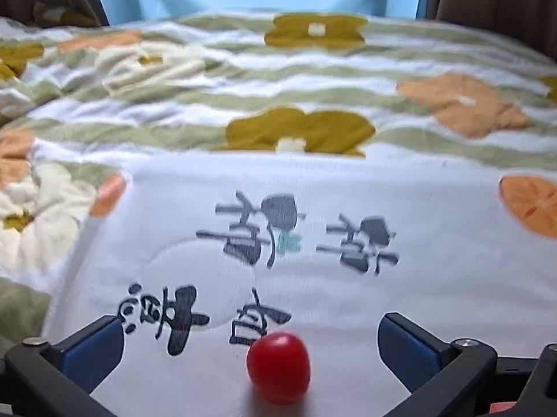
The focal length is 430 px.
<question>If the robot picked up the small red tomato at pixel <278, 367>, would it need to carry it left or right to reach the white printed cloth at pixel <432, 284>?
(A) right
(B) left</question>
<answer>(A)</answer>
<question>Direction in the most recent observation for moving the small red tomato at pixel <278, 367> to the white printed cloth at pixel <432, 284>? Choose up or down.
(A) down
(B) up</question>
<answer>(B)</answer>
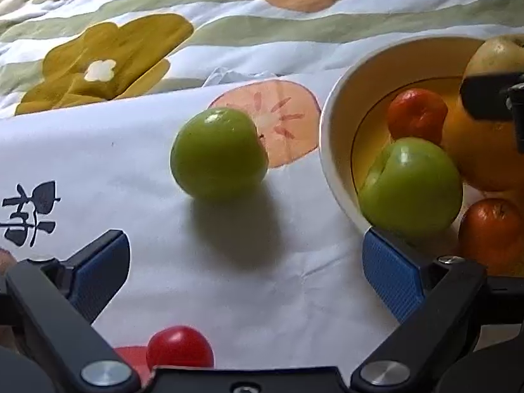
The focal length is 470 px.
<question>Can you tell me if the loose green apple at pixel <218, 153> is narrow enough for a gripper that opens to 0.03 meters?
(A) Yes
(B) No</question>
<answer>(B)</answer>
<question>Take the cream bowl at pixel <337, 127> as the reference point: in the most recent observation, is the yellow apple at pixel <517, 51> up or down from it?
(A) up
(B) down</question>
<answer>(A)</answer>
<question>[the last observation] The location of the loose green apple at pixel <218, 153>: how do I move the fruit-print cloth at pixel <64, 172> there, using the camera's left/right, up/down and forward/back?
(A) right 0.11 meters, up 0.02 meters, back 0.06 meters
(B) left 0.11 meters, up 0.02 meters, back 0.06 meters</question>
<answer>(A)</answer>
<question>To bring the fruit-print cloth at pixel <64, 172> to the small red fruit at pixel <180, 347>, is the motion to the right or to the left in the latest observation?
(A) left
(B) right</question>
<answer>(B)</answer>
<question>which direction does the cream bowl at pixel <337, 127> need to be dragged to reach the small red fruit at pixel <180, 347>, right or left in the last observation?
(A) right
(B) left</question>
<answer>(B)</answer>
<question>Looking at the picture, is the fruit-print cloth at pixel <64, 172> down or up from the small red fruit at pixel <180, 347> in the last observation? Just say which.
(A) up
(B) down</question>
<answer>(A)</answer>
